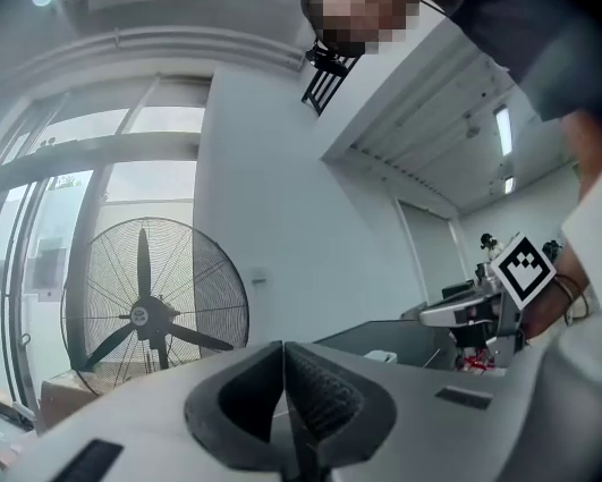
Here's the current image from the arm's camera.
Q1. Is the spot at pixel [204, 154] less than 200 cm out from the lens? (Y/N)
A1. Y

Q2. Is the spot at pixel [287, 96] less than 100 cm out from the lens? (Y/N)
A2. N

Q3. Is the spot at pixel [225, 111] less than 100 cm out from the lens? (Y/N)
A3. N

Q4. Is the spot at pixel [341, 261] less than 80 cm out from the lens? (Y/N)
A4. N

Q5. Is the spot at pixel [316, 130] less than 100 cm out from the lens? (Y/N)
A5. N

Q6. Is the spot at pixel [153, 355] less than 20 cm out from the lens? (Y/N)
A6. N

